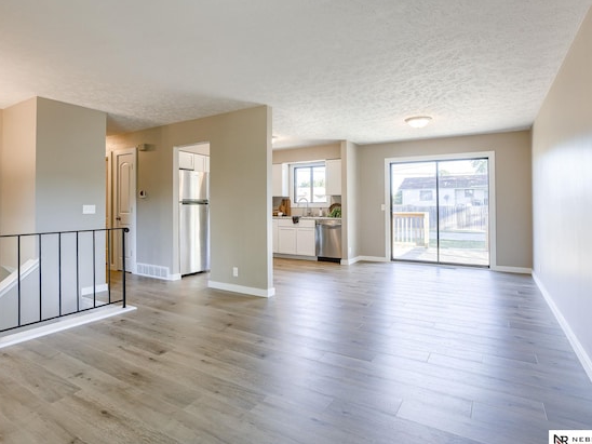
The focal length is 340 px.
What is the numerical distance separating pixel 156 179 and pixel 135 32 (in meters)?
3.41

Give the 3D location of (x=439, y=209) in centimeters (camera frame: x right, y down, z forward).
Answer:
(289, -27, 707)

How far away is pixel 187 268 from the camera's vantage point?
5.84 m

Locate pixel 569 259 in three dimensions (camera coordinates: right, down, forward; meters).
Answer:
(2.42, 0.33, 3.15)

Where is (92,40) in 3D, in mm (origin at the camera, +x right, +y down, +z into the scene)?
(-1647, -1466, 2677)

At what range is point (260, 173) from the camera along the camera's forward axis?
4568 mm

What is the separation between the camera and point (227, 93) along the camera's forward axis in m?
4.03

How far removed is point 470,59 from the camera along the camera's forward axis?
3.19 metres

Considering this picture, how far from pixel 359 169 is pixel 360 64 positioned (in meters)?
4.55

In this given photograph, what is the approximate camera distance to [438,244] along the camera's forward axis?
23.4ft

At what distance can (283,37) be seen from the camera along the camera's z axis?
2.69 m

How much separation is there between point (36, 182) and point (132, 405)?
3401 mm

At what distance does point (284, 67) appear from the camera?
3295 millimetres

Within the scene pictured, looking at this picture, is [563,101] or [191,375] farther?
[563,101]

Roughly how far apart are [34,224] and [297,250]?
16.5ft

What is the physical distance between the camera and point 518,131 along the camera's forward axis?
6.29 m

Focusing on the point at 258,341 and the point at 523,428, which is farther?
the point at 258,341

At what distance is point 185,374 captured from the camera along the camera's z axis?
242 cm

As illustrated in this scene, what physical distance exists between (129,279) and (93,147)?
2199 mm

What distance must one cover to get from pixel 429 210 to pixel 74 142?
21.0 ft

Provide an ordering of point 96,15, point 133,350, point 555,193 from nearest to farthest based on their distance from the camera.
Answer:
point 96,15
point 133,350
point 555,193

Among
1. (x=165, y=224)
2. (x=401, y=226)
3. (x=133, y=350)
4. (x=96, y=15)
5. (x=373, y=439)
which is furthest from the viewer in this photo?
(x=401, y=226)
